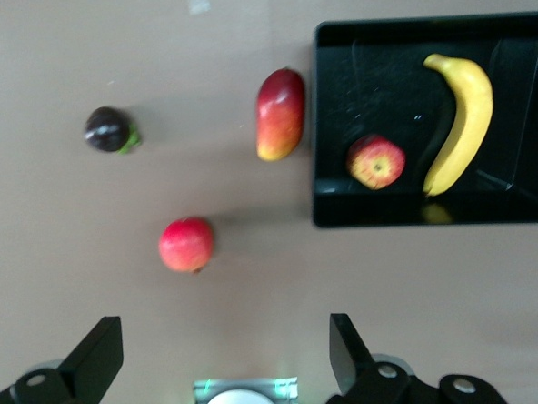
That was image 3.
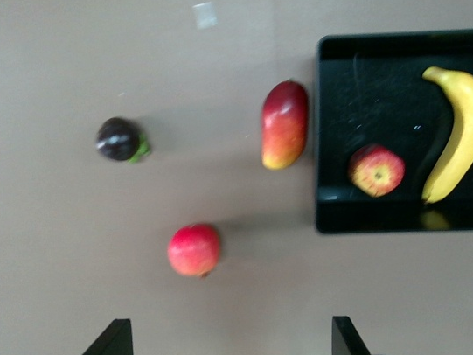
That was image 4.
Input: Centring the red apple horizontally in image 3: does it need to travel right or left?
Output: Left
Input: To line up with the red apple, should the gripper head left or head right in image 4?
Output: Right
